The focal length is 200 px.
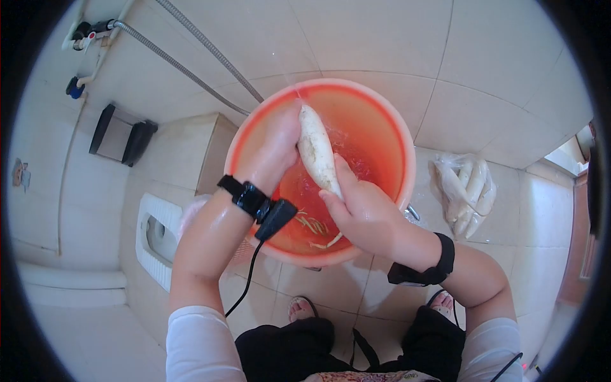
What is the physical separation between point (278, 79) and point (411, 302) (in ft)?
2.42

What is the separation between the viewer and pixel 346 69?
338 millimetres

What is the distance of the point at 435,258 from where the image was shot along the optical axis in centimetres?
18.0

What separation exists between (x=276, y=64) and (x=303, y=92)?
0.10 meters

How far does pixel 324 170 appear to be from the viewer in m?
0.25

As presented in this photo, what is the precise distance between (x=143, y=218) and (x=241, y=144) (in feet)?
2.71

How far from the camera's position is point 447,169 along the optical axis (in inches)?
17.88

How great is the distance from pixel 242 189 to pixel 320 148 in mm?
121

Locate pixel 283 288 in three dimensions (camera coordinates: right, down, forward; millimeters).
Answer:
(-75, 351, 638)

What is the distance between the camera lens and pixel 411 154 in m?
0.26

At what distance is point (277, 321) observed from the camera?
0.63m

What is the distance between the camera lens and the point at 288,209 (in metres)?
0.27

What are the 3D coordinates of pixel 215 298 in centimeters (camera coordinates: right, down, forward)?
(-12.3, 14.8, 22.0)

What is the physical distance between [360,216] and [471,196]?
1.597ft

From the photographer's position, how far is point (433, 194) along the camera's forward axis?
1.813 ft

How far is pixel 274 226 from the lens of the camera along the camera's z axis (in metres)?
0.27

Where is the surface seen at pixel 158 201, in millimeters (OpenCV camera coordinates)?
(-643, 44, 679)
